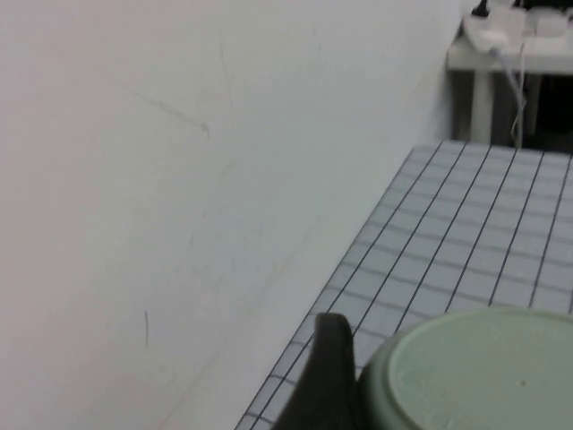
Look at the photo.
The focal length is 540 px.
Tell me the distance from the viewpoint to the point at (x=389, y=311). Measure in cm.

Estimated at 65.8 centimeters.

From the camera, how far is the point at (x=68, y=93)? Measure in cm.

Depth: 29.7 centimeters.

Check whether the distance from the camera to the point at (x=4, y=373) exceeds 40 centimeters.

no

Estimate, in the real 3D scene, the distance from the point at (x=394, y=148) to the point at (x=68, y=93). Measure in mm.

548 millimeters or so.

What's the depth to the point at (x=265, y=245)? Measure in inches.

It's about 20.2 inches away.

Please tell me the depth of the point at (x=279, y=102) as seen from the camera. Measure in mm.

Maybe 480 millimeters.

